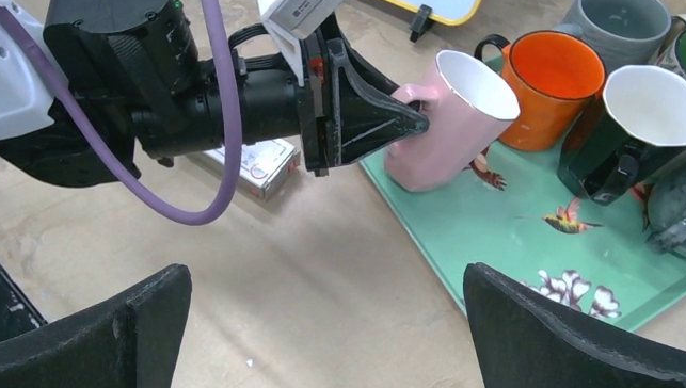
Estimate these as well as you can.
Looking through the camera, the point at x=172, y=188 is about 0.457 m away.
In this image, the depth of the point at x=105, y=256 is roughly 0.419 m.
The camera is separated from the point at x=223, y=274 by 0.415 m.
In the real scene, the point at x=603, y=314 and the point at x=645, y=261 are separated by 0.074 m, point to point.
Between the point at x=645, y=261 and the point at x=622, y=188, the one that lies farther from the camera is the point at x=645, y=261.
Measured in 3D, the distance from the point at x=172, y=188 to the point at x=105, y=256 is 0.090 m.
